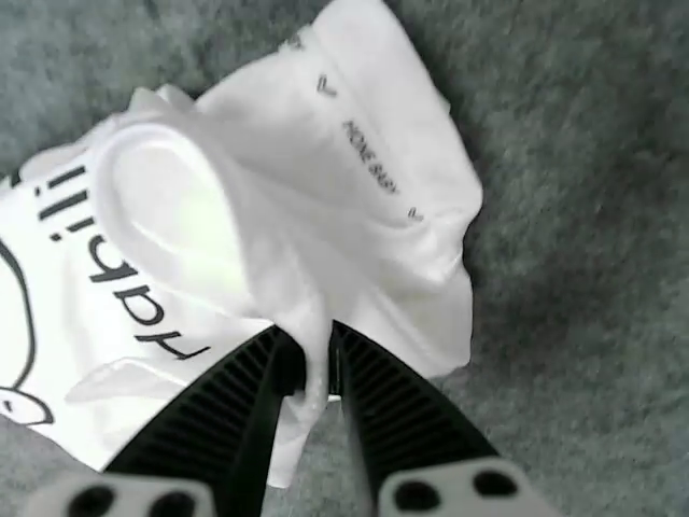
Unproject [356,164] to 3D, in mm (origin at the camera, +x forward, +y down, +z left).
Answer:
(138, -25, -7)

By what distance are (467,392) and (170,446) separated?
15.0cm

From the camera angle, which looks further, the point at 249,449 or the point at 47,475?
the point at 47,475

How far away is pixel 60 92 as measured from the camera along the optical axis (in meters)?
0.147

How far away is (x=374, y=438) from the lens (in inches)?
3.45

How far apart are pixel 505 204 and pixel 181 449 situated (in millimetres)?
126

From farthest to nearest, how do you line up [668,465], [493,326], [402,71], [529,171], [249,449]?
1. [668,465]
2. [493,326]
3. [529,171]
4. [402,71]
5. [249,449]

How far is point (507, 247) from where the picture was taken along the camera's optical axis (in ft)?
0.564

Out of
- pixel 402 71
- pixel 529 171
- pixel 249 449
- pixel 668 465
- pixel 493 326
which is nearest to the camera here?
pixel 249 449

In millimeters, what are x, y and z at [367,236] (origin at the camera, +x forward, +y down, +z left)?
(142, -5, -10)

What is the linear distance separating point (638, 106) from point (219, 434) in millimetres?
150

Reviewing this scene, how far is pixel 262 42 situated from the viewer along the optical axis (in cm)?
13.9

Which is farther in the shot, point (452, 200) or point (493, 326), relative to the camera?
point (493, 326)

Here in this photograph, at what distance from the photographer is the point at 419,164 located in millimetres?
137

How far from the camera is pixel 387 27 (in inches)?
5.11

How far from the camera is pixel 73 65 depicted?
5.63 inches

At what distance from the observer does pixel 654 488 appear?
23.7 centimetres

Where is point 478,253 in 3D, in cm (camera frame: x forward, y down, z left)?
(17.3, 0.0, -5.2)

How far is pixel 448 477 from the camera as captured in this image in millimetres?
75

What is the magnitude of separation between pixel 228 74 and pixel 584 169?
0.378 ft

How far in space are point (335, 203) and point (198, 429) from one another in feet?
0.243

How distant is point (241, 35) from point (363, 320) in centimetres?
8.8

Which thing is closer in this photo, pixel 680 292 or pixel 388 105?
pixel 388 105
